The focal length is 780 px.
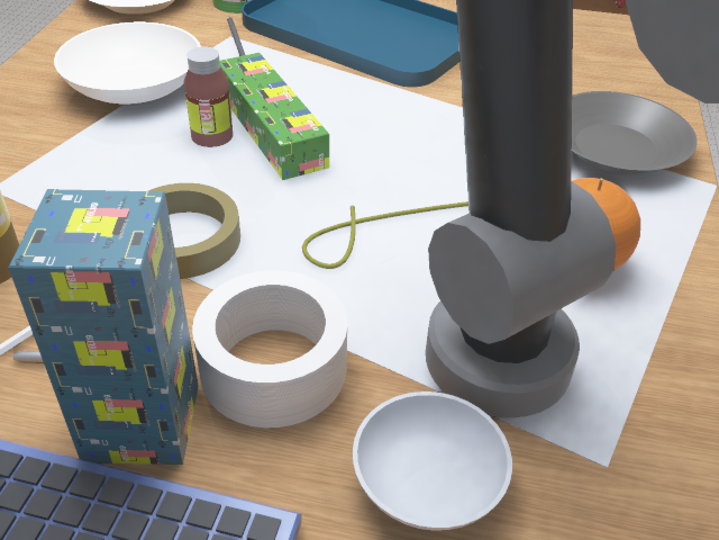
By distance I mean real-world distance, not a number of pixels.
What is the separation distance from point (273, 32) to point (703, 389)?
2.103ft

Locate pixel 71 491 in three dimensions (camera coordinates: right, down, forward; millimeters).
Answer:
(-175, 134, 475)

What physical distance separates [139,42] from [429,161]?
37.7 cm

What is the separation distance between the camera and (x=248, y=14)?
998mm

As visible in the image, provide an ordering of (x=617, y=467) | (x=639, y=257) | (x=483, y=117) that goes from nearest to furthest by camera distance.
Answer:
1. (x=483, y=117)
2. (x=617, y=467)
3. (x=639, y=257)

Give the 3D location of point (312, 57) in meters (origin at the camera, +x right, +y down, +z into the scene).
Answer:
(-0.055, -0.250, 0.924)

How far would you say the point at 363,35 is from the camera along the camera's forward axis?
37.97 inches

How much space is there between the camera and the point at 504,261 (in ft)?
1.505

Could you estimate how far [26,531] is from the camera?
1.491ft

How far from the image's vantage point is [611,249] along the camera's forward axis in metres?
0.496

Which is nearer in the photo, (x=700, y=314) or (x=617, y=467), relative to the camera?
(x=617, y=467)

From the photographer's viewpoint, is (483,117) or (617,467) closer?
(483,117)

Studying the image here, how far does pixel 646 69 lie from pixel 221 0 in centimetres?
53.2

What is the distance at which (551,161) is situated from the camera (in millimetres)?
449

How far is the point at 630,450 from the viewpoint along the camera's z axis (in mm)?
528

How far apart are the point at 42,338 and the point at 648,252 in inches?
19.55

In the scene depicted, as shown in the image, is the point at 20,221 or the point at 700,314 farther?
the point at 20,221

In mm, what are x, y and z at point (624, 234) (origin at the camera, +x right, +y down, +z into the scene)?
(205, -27, 606)

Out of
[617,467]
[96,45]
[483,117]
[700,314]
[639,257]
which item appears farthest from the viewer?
[96,45]

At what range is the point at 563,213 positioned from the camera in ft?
1.551

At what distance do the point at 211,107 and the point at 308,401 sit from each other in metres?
0.348

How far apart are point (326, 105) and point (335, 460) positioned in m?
0.448

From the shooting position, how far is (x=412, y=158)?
0.776m
